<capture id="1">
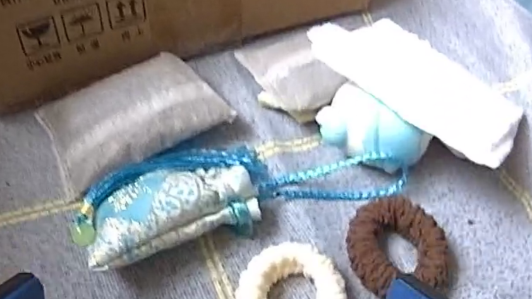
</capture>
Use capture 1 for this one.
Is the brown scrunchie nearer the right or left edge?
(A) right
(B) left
(A) right
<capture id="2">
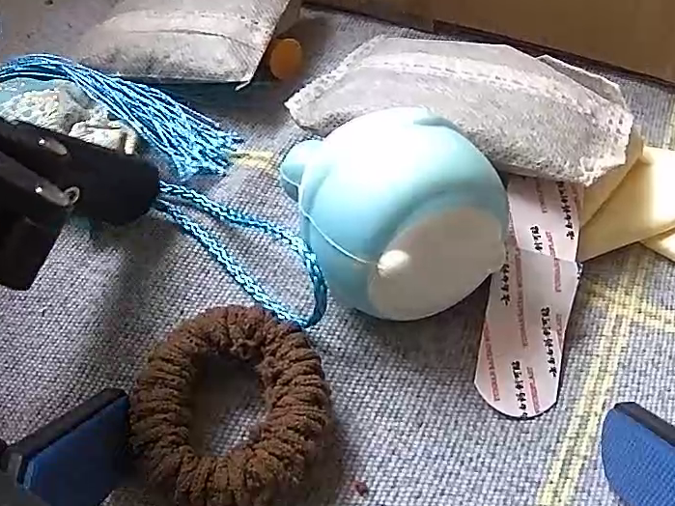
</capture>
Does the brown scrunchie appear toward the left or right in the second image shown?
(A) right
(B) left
(B) left
